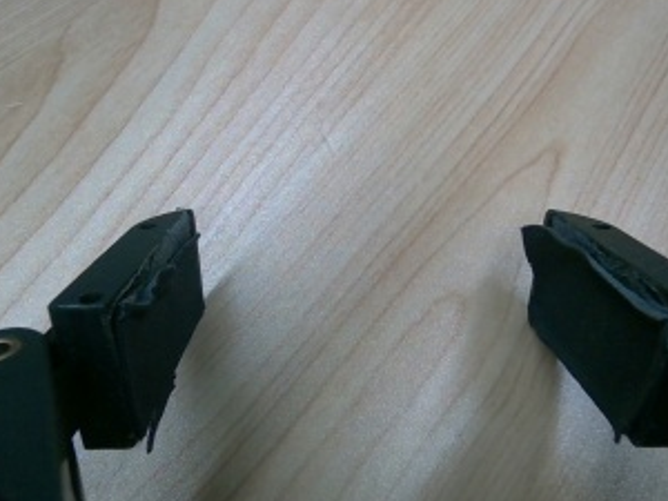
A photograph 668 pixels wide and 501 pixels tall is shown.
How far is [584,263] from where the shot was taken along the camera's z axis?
0.076m

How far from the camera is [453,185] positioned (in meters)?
0.116

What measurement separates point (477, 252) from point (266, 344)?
51 millimetres

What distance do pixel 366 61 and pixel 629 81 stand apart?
7.2 centimetres

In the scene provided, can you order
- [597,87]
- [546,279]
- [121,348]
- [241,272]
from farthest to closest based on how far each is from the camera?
[597,87] → [241,272] → [546,279] → [121,348]

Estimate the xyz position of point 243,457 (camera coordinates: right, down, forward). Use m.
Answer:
(-0.017, 0.039, 0.090)

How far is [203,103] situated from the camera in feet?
0.419

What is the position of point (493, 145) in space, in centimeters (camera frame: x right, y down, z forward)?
(4.0, -2.6, 12.1)

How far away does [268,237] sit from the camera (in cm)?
11.0

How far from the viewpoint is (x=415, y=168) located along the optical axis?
0.389 feet

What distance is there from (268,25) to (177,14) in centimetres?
2.8

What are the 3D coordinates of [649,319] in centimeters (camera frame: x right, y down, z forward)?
(4.2, 0.9, 6.4)

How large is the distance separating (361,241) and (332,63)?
5.6cm

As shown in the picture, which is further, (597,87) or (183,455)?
(597,87)

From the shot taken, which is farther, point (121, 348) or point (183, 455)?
point (183, 455)

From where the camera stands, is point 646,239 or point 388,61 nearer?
point 646,239

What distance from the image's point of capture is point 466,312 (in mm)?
102

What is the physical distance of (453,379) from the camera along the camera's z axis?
0.096m

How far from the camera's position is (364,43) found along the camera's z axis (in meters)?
0.137

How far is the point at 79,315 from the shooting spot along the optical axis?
61mm

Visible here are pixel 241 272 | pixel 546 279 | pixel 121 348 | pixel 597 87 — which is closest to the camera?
pixel 121 348

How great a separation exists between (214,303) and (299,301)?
0.018m

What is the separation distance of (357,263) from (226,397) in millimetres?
39
